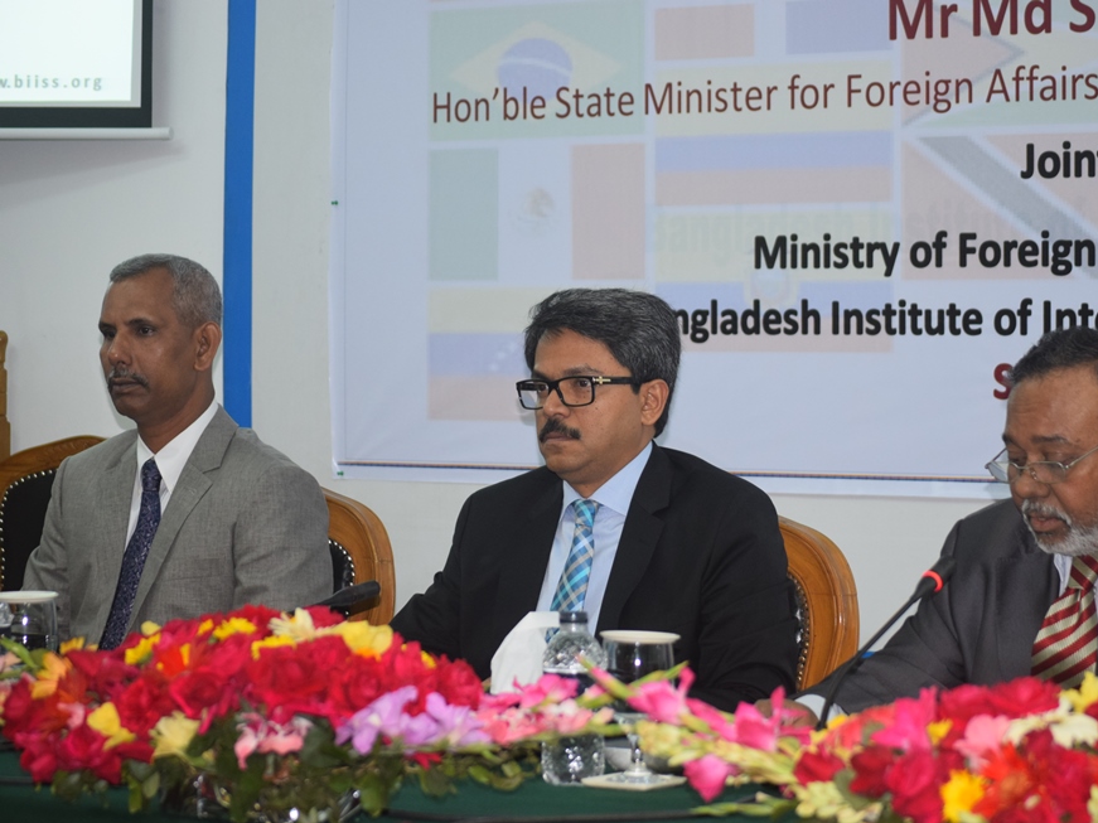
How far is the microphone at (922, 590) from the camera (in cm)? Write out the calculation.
Edges: (954, 561), (817, 721)
Real size across the view: about 23.1 cm
Size in pixels = sqrt((954 - 817)^2 + (721 - 561)^2) = 211 px
Focal length: about 3760 px
Distance = focal length * real size / size in pixels = 3760 * 23.1 / 211 = 411.6 cm
